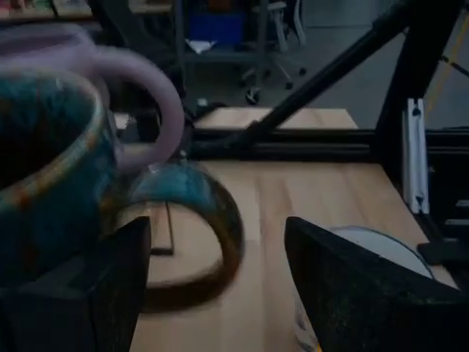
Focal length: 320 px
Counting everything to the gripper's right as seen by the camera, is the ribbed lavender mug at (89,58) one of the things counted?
no
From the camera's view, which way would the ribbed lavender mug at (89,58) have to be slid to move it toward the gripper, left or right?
right
